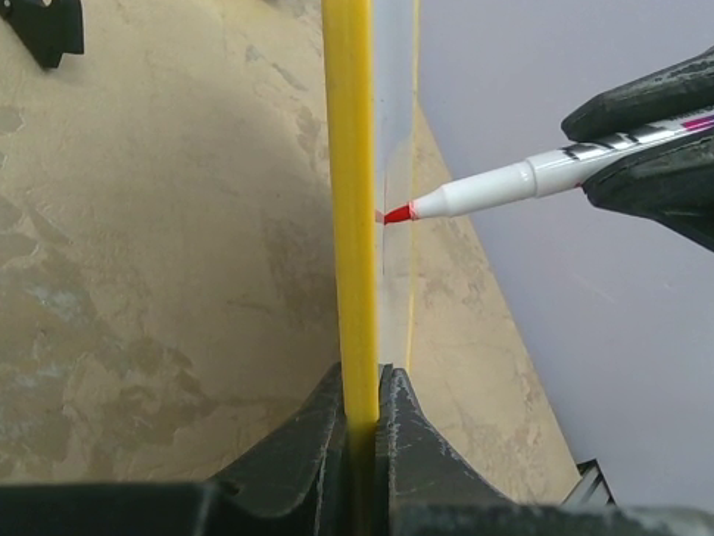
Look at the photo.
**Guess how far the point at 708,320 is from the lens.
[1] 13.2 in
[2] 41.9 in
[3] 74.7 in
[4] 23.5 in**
4

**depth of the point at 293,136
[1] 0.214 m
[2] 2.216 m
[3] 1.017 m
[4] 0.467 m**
4

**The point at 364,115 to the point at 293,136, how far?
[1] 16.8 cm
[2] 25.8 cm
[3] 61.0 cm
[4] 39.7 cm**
4

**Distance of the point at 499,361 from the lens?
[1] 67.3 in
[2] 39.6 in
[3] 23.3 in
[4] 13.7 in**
3

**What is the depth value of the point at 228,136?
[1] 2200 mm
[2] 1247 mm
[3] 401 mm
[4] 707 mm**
3

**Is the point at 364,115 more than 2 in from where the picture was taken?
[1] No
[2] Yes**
2

